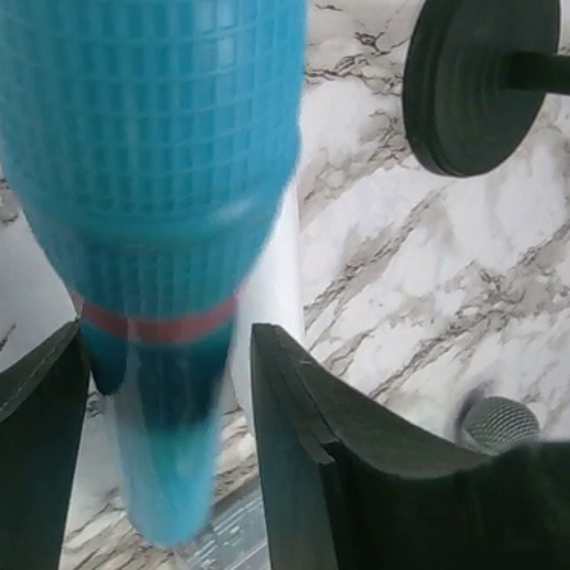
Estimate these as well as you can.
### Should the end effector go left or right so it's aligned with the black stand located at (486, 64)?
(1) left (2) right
(2)

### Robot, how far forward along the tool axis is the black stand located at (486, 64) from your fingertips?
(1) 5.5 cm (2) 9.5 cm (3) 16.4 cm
(3)

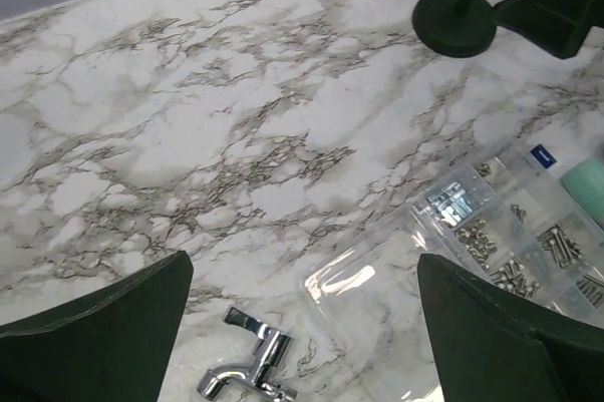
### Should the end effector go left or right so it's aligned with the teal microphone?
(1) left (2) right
(2)

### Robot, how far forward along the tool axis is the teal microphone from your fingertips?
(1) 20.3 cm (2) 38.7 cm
(1)

